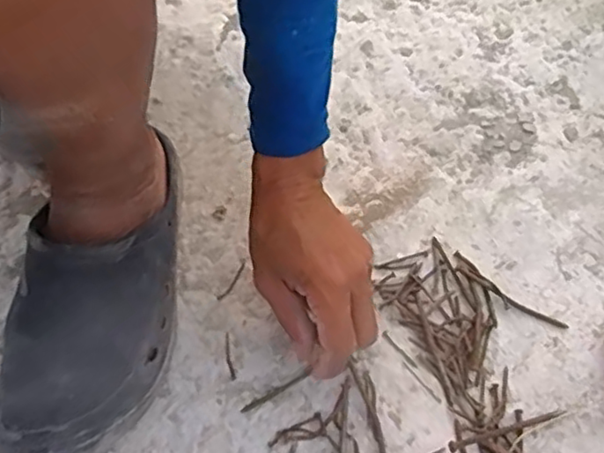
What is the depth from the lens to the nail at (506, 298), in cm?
52.1
